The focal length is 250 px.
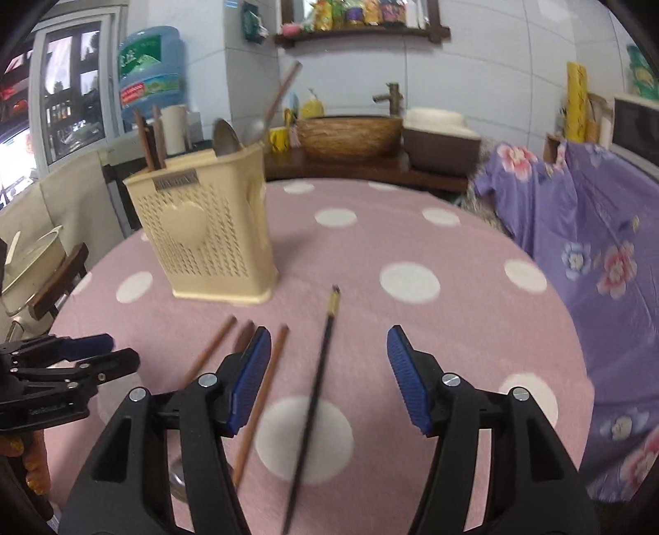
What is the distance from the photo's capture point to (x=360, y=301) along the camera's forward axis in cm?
25.7

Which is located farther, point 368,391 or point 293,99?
point 293,99

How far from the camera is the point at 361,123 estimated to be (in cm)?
64.9

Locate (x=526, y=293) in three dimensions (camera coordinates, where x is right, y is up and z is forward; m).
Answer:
(0.245, -0.034, 0.244)

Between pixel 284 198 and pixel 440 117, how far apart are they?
44.1cm

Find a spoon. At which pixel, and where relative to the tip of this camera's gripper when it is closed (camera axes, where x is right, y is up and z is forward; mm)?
(226, 137), offset (-99, 160, 77)

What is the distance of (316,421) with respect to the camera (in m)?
0.157

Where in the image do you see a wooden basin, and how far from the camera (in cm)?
(348,136), 67.7 cm

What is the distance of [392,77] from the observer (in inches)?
33.00

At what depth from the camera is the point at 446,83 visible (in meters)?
0.777

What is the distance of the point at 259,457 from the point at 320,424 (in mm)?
51

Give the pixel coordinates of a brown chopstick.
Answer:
(210,350)

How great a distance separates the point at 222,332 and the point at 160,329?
0.268 ft

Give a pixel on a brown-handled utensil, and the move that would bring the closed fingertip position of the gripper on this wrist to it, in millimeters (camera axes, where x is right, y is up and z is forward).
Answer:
(244, 333), offset (-78, -25, 88)

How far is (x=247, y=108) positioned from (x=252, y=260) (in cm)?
89.0

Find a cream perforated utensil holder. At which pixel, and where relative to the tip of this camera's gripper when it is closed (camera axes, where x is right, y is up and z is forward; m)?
(210, 230), offset (-0.109, 0.069, 0.082)

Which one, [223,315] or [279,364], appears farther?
[223,315]

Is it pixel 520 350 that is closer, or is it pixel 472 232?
pixel 520 350

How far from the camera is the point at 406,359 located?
8.7cm

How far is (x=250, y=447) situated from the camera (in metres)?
0.139

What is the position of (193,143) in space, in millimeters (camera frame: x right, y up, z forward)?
(-509, 461, 773)

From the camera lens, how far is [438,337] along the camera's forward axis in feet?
0.695

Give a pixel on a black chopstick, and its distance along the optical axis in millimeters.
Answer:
(317, 387), 180 millimeters
